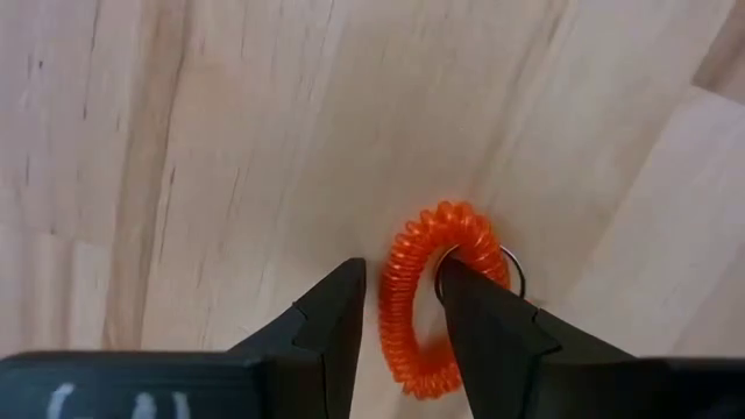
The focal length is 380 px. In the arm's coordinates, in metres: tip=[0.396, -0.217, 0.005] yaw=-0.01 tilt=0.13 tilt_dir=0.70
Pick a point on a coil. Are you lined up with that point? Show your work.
Coil: at (396, 290)
Spot straight below the gripper: (410, 278)
Gap right in the picture ~ -0.005 m
Gap up in the picture ~ 0.001 m
Picture right, in the arm's axes = (cos(yaw), sin(yaw)) = (cos(-0.01), sin(-0.01)) = (1.000, -0.010)
Picture up, in the arm's axes = (-sin(yaw), cos(yaw)) = (0.010, 1.000)
Move = gap right * picture right + gap up * picture up = -0.005 * (1.000, -0.010) + 0.001 * (0.010, 1.000) = (-0.005, 0.001) m
Goal = tip + move = (0.396, -0.217) + (-0.005, 0.001) = (0.391, -0.216) m
Length of the move = sqrt((-0.005)**2 + 0.001**2) = 0.005 m
Lined up (within 0.02 m)? 0.005 < 0.02, so yes
